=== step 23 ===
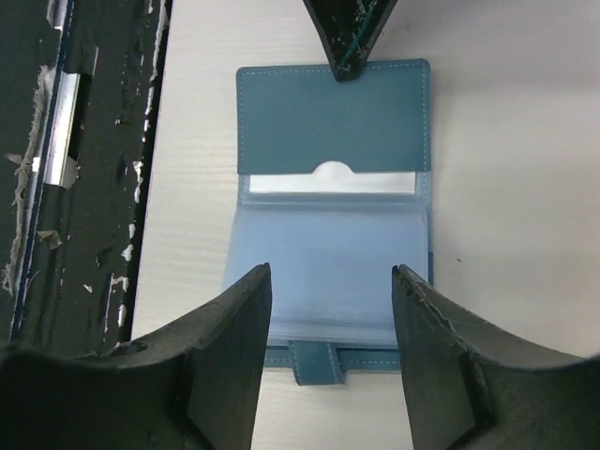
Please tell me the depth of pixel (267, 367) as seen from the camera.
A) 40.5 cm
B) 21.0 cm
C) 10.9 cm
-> B) 21.0 cm
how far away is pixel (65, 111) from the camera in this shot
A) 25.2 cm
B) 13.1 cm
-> A) 25.2 cm
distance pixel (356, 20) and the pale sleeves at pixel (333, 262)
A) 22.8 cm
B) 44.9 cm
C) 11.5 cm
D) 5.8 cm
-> C) 11.5 cm
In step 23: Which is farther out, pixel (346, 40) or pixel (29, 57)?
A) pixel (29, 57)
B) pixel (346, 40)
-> A) pixel (29, 57)
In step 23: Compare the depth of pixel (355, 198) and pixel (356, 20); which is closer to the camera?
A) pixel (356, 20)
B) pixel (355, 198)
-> A) pixel (356, 20)
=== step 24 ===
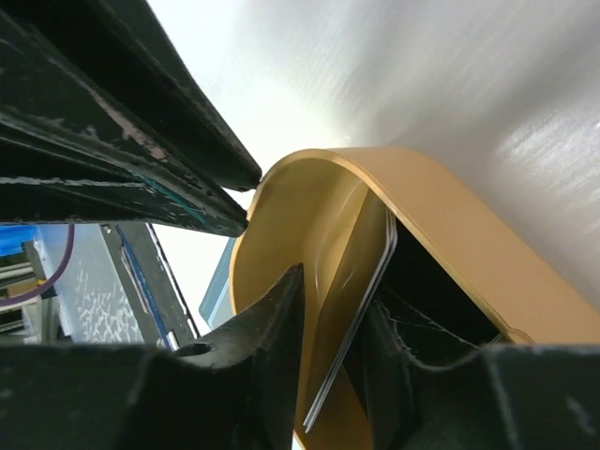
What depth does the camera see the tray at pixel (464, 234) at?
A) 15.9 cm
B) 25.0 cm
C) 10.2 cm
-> C) 10.2 cm
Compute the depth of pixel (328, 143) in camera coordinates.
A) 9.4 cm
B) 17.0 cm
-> B) 17.0 cm
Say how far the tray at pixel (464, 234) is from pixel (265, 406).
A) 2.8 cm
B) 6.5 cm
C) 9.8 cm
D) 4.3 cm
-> B) 6.5 cm
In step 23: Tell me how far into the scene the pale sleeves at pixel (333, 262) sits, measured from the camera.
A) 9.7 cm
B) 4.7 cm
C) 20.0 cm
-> C) 20.0 cm
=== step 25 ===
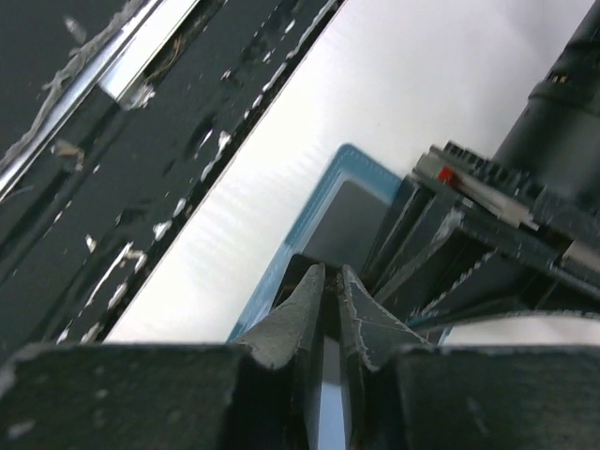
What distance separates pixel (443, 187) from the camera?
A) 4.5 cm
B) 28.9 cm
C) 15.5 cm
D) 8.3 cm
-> C) 15.5 cm
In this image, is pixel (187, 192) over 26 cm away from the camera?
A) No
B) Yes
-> A) No
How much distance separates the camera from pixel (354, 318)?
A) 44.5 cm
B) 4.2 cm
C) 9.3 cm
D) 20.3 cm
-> C) 9.3 cm
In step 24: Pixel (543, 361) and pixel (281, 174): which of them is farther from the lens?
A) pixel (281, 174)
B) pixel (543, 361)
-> A) pixel (281, 174)
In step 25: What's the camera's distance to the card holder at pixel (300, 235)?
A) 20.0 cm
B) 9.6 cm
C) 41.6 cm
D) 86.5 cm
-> A) 20.0 cm
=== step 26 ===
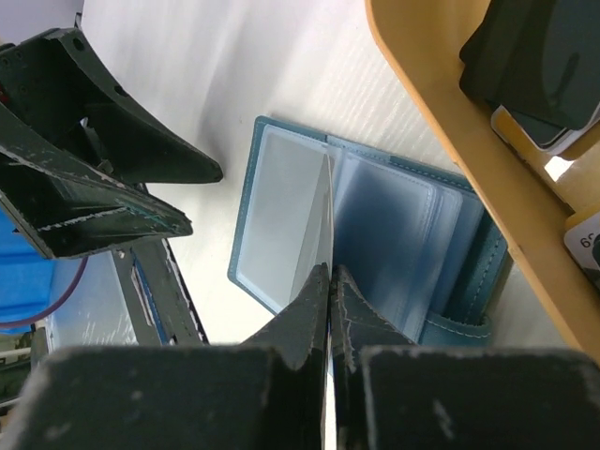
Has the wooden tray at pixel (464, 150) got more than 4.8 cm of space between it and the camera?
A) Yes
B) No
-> A) Yes
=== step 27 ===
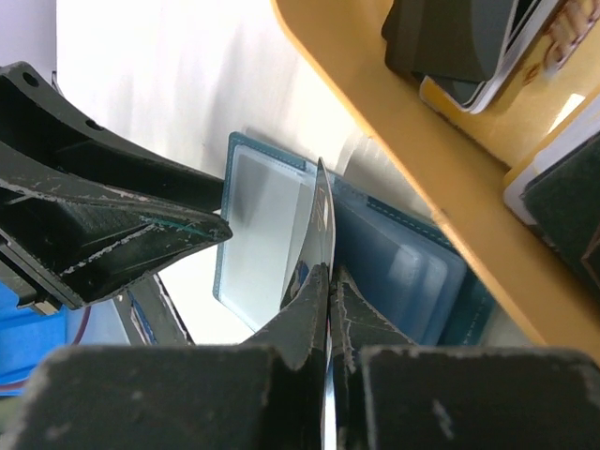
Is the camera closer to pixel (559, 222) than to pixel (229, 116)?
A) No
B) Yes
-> B) Yes
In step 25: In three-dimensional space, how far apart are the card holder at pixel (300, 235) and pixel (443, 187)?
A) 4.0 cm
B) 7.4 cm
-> B) 7.4 cm
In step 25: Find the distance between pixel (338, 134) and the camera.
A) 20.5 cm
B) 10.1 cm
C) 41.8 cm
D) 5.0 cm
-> A) 20.5 cm
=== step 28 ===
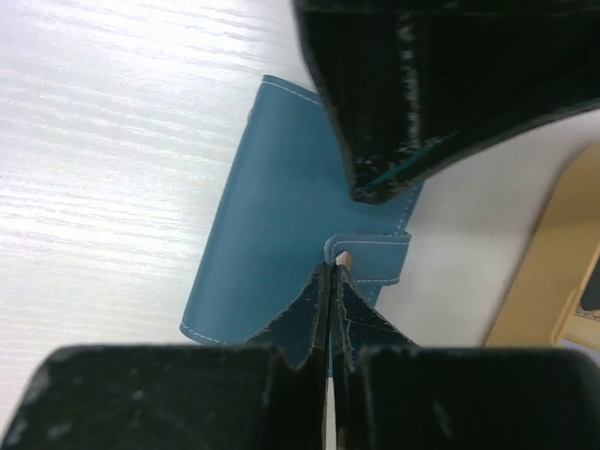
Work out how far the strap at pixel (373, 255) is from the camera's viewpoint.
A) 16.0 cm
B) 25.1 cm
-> A) 16.0 cm
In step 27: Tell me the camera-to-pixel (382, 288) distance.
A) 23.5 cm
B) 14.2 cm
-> B) 14.2 cm
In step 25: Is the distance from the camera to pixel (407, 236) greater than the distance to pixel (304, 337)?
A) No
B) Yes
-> B) Yes
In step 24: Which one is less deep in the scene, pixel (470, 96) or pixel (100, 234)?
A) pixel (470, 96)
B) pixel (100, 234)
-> A) pixel (470, 96)
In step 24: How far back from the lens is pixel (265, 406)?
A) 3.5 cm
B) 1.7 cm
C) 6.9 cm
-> C) 6.9 cm
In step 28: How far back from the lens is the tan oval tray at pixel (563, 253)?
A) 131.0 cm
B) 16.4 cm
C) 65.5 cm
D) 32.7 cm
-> B) 16.4 cm
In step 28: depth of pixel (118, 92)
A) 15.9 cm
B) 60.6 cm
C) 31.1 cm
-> A) 15.9 cm
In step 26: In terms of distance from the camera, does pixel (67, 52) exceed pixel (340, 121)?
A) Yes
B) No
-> A) Yes
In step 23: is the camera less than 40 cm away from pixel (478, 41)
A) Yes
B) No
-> A) Yes
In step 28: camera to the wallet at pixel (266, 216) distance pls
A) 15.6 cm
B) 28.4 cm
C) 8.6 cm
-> A) 15.6 cm
